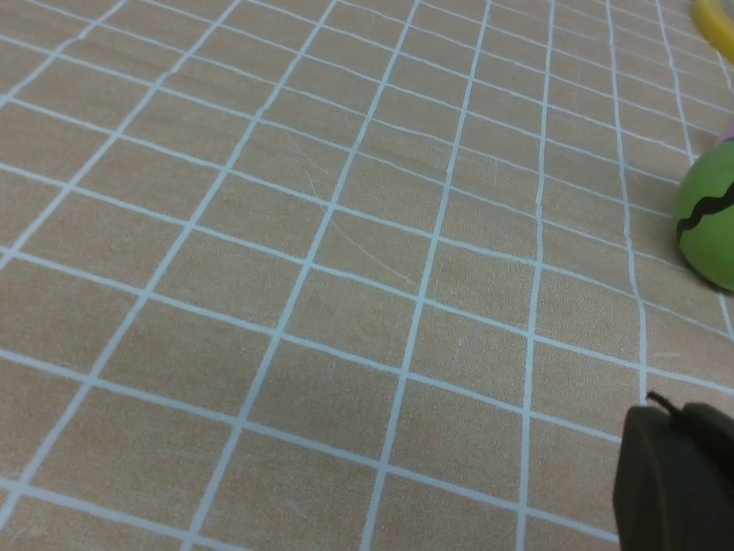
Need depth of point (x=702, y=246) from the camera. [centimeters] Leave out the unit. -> 31.6
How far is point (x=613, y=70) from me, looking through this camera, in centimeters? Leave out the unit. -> 47.8
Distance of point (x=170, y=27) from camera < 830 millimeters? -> yes
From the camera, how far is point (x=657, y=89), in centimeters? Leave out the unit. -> 47.4
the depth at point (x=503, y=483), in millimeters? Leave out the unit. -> 228
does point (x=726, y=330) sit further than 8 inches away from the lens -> yes
